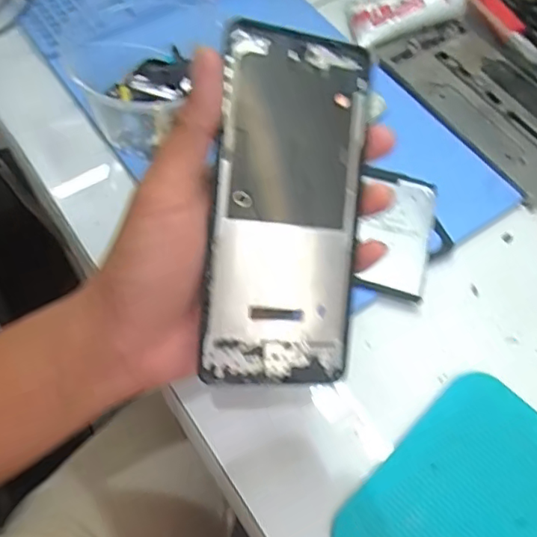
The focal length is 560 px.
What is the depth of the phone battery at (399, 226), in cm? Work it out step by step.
Opposite edges: (401, 174), (389, 295)
Actual size ≈ 8.1 cm
Size in the image = √((401 - 389)² + (295 - 174)²) = 122 px
Depth = focal length · actual size / size in the image = 560 · 8.1 / 122 = 37.2 cm
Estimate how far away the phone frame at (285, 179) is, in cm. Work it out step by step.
Opposite edges: (299, 32), (271, 384)
Actual size ≈ 16.3 cm
Size in the image = √((299 - 271)² + (384 - 32)²) = 353 px
Depth = focal length · actual size / size in the image = 560 · 16.3 / 353 = 25.9 cm
